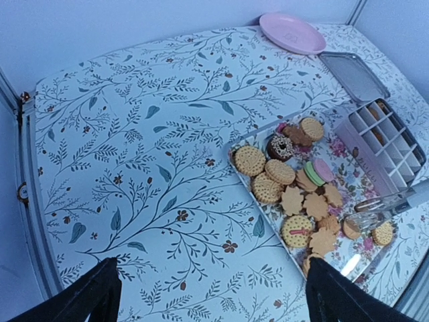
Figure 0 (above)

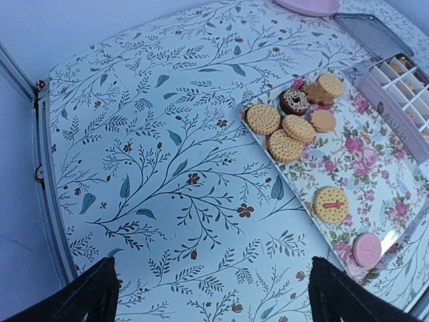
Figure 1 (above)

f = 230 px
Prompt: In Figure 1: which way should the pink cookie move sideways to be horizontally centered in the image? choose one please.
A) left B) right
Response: A) left

